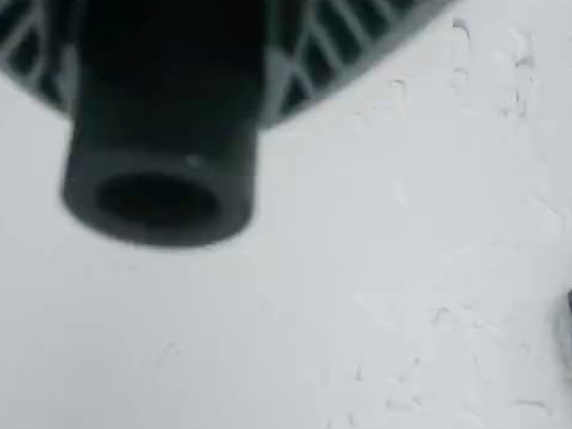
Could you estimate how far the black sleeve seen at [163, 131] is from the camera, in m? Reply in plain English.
The black sleeve seen at [163, 131] appears at a camera distance of 0.053 metres.
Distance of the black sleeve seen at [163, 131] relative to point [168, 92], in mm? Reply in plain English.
Going straight from point [168, 92] to the black sleeve seen at [163, 131] covers 4 millimetres.
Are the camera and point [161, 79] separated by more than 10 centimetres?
No.
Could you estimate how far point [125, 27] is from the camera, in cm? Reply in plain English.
The distance between the lens and point [125, 27] is 5.6 centimetres.
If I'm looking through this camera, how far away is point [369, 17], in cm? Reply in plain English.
Point [369, 17] appears at a camera distance of 5.2 centimetres.
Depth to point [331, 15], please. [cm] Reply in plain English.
The range from the camera to point [331, 15] is 5.4 centimetres.
